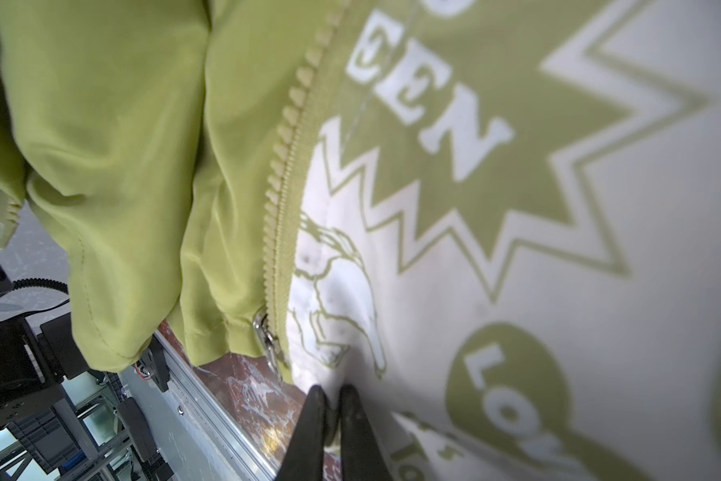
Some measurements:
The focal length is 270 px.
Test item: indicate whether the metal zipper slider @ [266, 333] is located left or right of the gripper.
The metal zipper slider @ [266, 333]? left.
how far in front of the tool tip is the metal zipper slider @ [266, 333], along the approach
1.0 inches forward.
